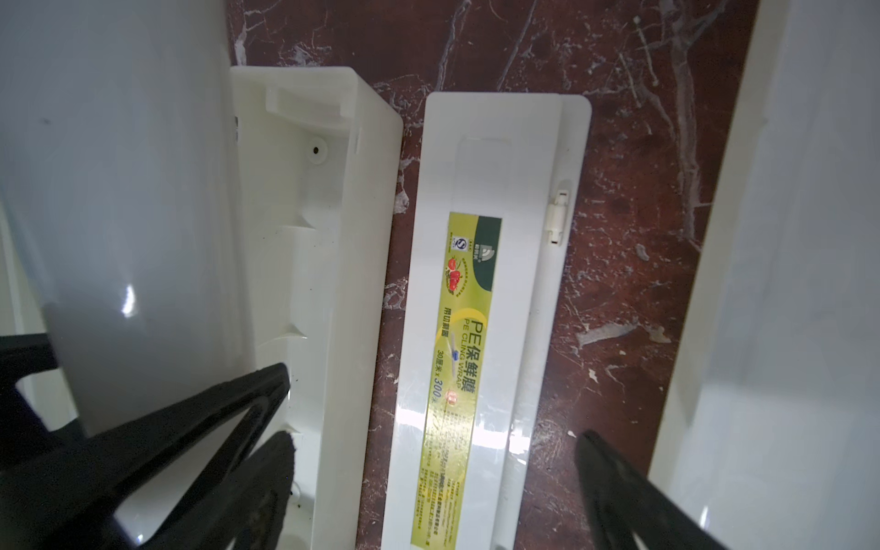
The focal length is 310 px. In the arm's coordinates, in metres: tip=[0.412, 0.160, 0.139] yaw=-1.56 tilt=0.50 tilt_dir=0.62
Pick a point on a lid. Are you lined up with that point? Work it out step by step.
Lid: pixel (480, 305)
Spot straight below the gripper: (481, 352)
Error right in the image: about -0.001 m
Error up in the image: about 0.027 m
Image right, in the arm's axes = (cos(yaw), sin(yaw)) = (cos(-1.56), sin(-1.56)) = (0.011, -1.000)
Image up, in the arm's axes = (-sin(yaw), cos(yaw)) = (1.000, 0.011)
Move = error right * image right + error up * image up = -0.001 * (0.011, -1.000) + 0.027 * (1.000, 0.011) = (0.027, 0.001) m
Goal = tip + move = (0.412, 0.160) + (0.027, 0.001) = (0.439, 0.161) m
Length of the move = sqrt(0.027^2 + 0.001^2) = 0.027 m
Lined up (within 0.02 m)? 0.027 >= 0.02, so no
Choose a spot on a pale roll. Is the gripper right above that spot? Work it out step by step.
Pale roll: pixel (138, 202)
Spot straight below the gripper: (481, 352)
Error right in the image: about -0.083 m
Error up in the image: about 0.069 m
Image right, in the arm's axes = (cos(yaw), sin(yaw)) = (cos(-1.56), sin(-1.56)) = (0.011, -1.000)
Image up, in the arm's axes = (-sin(yaw), cos(yaw)) = (1.000, 0.011)
Move = error right * image right + error up * image up = -0.083 * (0.011, -1.000) + 0.069 * (1.000, 0.011) = (0.068, 0.084) m
Goal = tip + move = (0.412, 0.160) + (0.068, 0.084) = (0.480, 0.244) m
Length of the move = sqrt(0.068^2 + 0.084^2) = 0.108 m
Lined up (within 0.02 m)? 0.108 >= 0.02, so no
